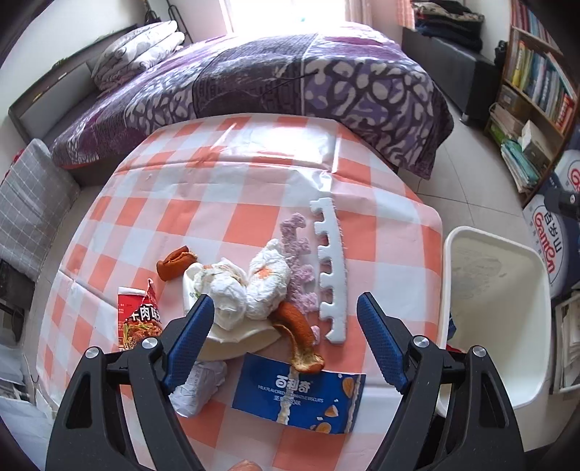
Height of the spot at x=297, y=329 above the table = 3.2 centimetres
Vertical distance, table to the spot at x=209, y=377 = 2.9 centimetres
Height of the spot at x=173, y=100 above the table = 4.3 centimetres
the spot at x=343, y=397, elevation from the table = 2.0 centimetres
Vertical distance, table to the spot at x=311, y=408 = 1.9 centimetres
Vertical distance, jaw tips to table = 7.6 centimetres
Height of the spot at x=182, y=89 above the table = 6.2 centimetres
